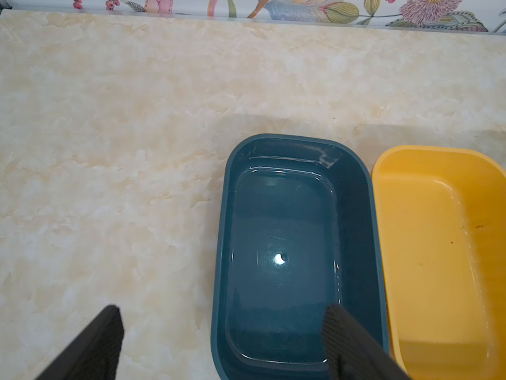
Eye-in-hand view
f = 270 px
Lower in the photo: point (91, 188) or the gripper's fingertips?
the gripper's fingertips
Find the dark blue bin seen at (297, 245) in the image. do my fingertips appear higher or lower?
lower
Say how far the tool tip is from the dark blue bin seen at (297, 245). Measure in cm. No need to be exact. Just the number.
26
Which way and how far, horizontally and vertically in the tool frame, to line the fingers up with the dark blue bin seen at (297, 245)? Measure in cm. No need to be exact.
9 right, 14 down
